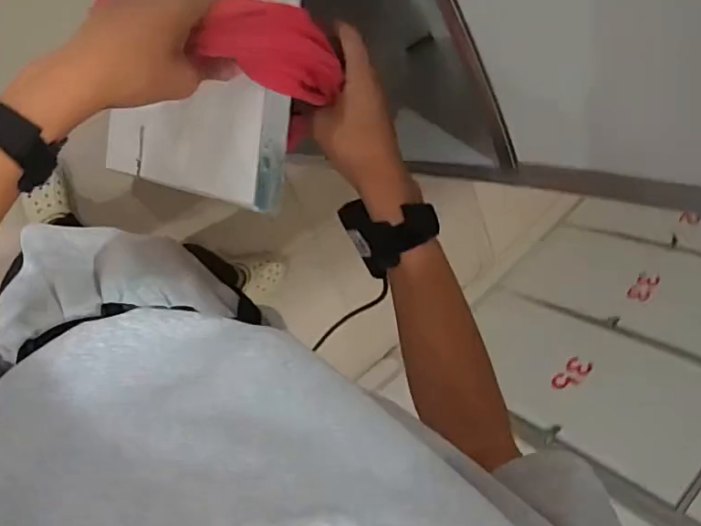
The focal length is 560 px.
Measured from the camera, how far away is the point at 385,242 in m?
0.448

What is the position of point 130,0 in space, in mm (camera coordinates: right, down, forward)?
(-136, -176, 321)

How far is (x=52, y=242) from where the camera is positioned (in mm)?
435

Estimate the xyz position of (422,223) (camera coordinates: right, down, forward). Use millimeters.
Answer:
(58, -31, 446)

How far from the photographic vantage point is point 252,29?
0.331m

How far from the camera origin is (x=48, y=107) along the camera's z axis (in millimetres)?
282

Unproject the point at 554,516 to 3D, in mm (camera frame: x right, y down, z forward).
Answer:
(136, 152, 309)

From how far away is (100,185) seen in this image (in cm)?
126.8

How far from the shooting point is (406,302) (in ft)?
1.498

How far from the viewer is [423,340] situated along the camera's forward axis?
44.0 centimetres

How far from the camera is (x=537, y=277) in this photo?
1.816 meters

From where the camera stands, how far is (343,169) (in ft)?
1.436
